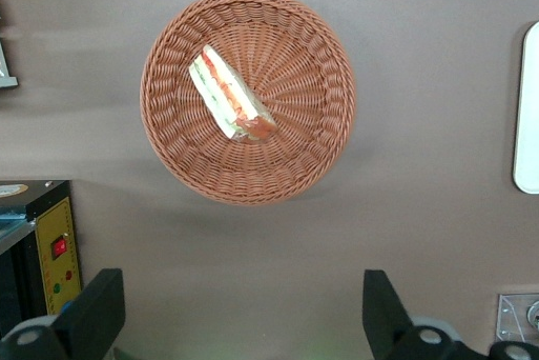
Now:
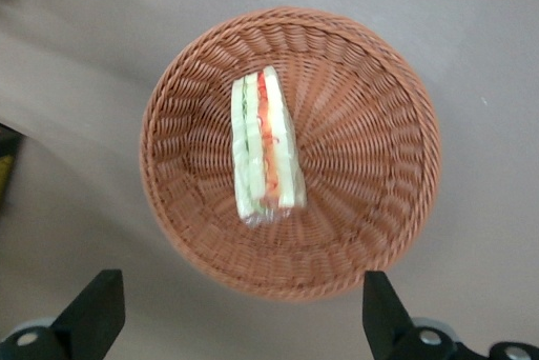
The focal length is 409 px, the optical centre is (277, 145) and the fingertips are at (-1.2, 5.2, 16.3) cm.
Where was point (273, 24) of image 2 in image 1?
[193, 16]
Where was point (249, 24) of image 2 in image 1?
[178, 24]
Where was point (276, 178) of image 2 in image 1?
[239, 104]
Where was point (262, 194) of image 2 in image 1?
[235, 117]
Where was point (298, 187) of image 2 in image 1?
[260, 108]
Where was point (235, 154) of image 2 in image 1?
[210, 108]
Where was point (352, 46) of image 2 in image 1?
[249, 4]
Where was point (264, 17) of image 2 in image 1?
[184, 15]
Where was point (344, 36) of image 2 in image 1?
[239, 0]
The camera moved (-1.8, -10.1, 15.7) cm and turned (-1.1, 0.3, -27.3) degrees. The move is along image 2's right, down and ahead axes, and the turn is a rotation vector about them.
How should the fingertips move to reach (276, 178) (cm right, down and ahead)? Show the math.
In image 1: (239, 104)
Lens distortion: small
Corrected for the turn = (239, 104) rotated by (1.1, -0.3, 27.3) degrees = (262, 83)
Parallax in y = 83 - 178 = -95 px
Pixels from centre = 83 - 145 = -62 px
Depth = (focal length * move down - pixels from centre * move ahead) / parallax = (409 * (-10.1) - (-62) * 15.7) / (-95) = (-4130.9 - (-973.4)) / (-95) = -3157.5 / (-95) = 33.2 cm
Right of the camera = (x - centre x) * depth / focal length = (276 - 277) * 33.2 / 409 = -0.1 cm
Down from the camera = (y - centre y) * depth / focal length = (178 - 145) * 33.2 / 409 = 2.7 cm
Offset = (right, down, depth) - fingertips = (-0.1, 2.7, 33.2) - (-1.2, 5.2, 16.3) = (1.1, -2.5, 16.9) cm
Between the fingers? no
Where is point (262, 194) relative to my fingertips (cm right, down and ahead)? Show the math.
In image 1: (235, 117)
Lens distortion: small
Corrected for the turn = (235, 117) rotated by (1.1, -0.3, 27.3) degrees = (252, 93)
Parallax in y = 93 - 194 = -101 px
Pixels from centre = 93 - 145 = -52 px
Depth = (focal length * move down - pixels from centre * move ahead) / parallax = (409 * (-10.1) - (-52) * 15.7) / (-101) = (-4130.9 - (-816.4)) / (-101) = -3314.5 / (-101) = 32.8 cm
Right of the camera = (x - centre x) * depth / focal length = (262 - 277) * 32.8 / 409 = -1.2 cm
Down from the camera = (y - centre y) * depth / focal length = (194 - 145) * 32.8 / 409 = 3.9 cm
Offset = (right, down, depth) - fingertips = (-1.2, 3.9, 32.8) - (-1.2, 5.2, 16.3) = (0.0, -1.3, 16.5) cm
Between the fingers? no
